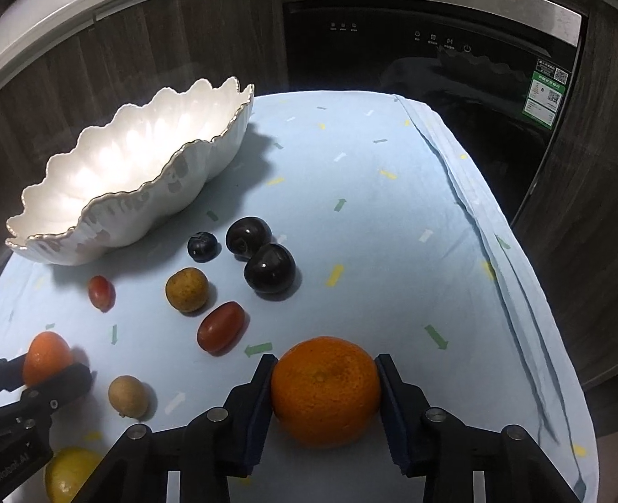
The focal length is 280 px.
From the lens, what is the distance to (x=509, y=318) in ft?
0.40

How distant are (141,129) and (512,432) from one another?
43.7cm

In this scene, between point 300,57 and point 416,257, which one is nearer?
point 416,257

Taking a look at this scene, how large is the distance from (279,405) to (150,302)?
0.12 metres

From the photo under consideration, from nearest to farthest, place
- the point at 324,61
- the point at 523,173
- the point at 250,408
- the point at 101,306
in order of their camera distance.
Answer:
the point at 250,408
the point at 101,306
the point at 523,173
the point at 324,61

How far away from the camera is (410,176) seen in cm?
21.5

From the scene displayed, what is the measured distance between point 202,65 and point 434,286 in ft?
2.14

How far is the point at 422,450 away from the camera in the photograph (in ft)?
0.18

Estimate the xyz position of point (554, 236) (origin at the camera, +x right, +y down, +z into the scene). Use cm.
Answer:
(33.8, -3.4, 28.2)

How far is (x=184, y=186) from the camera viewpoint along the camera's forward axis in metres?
0.17

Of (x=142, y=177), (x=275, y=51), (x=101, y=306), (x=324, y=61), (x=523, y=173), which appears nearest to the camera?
(x=101, y=306)

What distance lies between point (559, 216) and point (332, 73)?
1.592 ft

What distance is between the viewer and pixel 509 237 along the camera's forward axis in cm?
16.2

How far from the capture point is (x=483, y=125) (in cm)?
31.3

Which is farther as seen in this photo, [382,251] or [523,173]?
[523,173]

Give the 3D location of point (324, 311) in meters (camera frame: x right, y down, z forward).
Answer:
(0.008, 0.031, 0.142)

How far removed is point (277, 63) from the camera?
0.60 m

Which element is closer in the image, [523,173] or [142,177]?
[142,177]

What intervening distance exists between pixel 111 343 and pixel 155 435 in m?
0.11

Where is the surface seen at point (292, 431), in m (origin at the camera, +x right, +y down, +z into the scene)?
(-0.007, 0.062, 0.084)

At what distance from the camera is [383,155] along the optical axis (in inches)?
9.46

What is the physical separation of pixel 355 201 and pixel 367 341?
0.11 metres

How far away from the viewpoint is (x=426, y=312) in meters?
0.13
